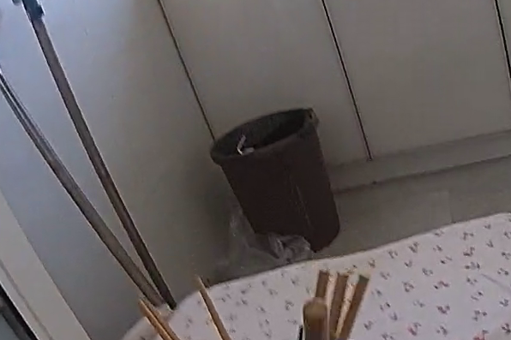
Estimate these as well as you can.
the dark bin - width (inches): 8.5
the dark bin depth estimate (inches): 43.5
